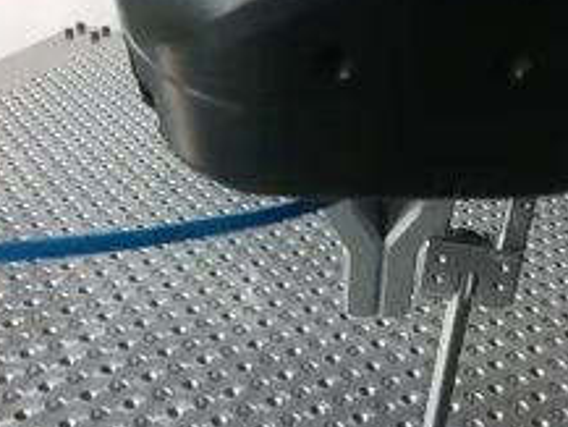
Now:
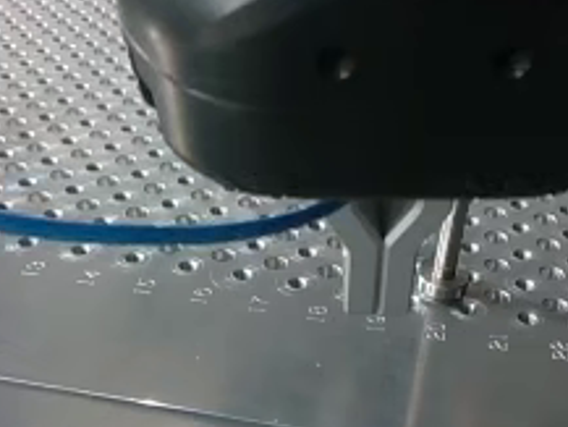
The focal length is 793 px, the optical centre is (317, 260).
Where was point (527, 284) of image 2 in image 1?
out of view
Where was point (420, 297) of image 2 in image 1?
out of view
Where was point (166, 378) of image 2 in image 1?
out of view
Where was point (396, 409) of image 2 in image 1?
out of view
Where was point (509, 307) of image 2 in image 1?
out of view
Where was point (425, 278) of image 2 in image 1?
out of view
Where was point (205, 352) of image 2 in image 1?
out of view
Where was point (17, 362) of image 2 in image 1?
out of view
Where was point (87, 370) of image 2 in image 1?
out of view
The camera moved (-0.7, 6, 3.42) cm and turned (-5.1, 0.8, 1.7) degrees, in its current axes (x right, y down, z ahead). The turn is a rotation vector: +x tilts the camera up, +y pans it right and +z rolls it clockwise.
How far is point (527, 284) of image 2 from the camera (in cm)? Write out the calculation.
Match in image 1: out of view, so can't triangulate
Depth by eye ≈ 29.0 cm
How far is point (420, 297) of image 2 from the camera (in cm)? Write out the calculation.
Match in image 1: out of view, so can't triangulate
Depth by eye ≈ 27.7 cm
